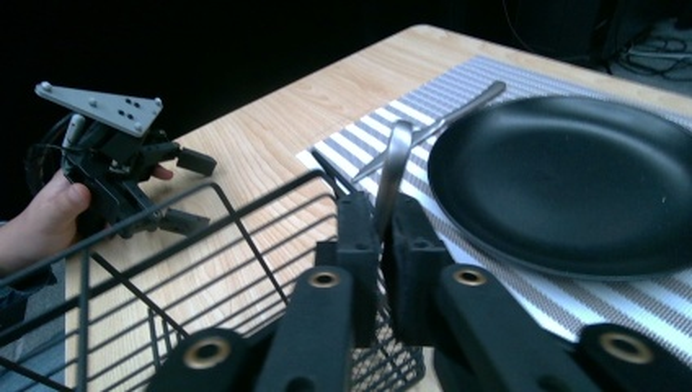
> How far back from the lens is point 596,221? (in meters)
Approx. 0.262 m.
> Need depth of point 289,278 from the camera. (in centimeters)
Approx. 29.1 cm.
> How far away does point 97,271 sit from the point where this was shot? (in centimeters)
Approx. 34.4 cm.
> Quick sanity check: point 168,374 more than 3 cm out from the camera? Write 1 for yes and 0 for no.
1
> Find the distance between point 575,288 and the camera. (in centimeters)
Approx. 23.9 cm.
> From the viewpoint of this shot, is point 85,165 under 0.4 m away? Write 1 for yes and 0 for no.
1
